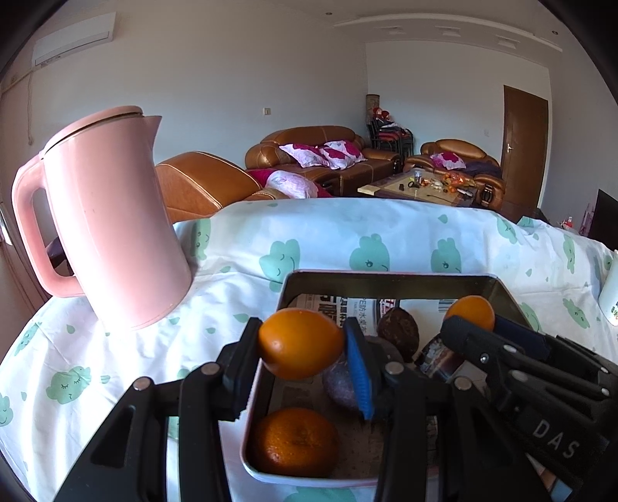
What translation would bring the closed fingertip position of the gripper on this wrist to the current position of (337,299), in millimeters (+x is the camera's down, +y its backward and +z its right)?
(-4, -74, 32)

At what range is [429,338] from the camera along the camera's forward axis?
17.3cm

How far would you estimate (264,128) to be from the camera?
7.868 feet

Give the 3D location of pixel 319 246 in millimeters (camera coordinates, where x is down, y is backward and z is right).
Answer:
(-19, -254, 19)

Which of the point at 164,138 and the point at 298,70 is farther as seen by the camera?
the point at 298,70

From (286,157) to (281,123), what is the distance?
2.358ft

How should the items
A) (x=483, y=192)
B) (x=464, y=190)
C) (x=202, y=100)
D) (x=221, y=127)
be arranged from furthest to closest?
(x=483, y=192), (x=221, y=127), (x=202, y=100), (x=464, y=190)

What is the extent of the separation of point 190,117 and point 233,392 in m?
2.42

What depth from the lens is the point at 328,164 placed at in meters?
2.25

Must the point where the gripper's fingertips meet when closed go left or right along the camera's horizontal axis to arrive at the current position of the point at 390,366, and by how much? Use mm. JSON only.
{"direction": "right", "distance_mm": 33}

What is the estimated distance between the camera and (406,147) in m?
3.42

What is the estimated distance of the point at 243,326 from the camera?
19.6cm

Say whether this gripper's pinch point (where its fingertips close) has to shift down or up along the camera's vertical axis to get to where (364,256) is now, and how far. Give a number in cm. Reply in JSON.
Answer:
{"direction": "up", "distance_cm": 4.3}

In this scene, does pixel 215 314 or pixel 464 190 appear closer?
pixel 215 314

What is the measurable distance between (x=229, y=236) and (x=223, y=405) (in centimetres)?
22.7

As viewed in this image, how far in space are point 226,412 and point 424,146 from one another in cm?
416.0

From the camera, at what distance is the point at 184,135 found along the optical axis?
1.77 metres

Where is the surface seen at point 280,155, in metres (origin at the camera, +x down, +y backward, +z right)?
(-1.103, -2.222, -0.215)

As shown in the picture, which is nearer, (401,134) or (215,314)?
(215,314)

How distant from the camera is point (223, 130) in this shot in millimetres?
2052

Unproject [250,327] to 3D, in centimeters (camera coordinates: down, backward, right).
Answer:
(2.9, -10.4, -2.4)

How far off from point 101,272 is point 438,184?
2134 millimetres

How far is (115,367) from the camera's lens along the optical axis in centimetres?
15.4

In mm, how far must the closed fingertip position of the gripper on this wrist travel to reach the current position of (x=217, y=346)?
90

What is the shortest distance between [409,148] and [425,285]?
4249 mm

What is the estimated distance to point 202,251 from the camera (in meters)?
0.28

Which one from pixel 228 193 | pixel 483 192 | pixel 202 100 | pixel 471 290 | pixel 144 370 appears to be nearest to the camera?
pixel 144 370
